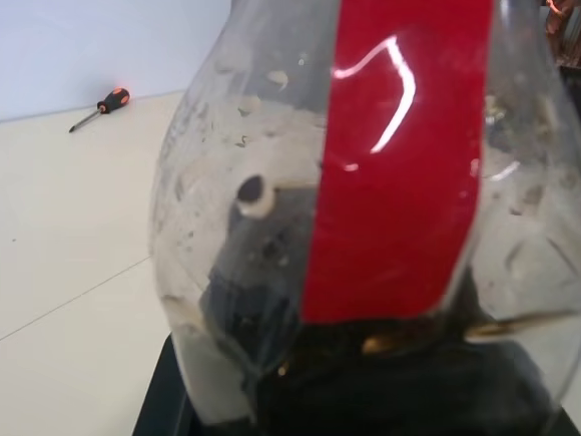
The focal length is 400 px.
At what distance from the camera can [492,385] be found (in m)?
0.061

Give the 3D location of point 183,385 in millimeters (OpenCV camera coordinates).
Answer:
(-17, 27, 65)

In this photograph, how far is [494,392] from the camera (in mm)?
61

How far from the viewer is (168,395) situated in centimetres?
6.4

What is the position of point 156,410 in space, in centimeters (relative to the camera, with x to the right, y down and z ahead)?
(-2.1, 3.0, 6.1)

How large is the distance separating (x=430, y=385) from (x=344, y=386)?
13 millimetres

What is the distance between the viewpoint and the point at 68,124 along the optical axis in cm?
56.3

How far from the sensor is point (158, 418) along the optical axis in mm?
60

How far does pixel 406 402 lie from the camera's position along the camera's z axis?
0.058 m

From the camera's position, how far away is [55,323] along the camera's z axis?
24.3cm

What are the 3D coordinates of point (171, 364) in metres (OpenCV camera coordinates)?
(-0.021, 0.025, 0.069)

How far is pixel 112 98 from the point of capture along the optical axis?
0.632 metres

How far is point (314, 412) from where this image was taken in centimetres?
5.6
